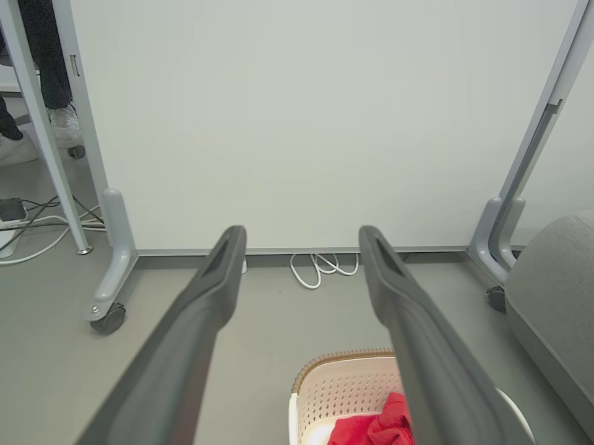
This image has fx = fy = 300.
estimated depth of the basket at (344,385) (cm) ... 48.6
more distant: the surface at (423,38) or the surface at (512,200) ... surface at (512,200)
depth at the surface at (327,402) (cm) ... 49.2
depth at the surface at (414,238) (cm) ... 82.8
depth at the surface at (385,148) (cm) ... 67.7
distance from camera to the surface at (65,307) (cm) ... 69.7
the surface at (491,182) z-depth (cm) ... 75.3
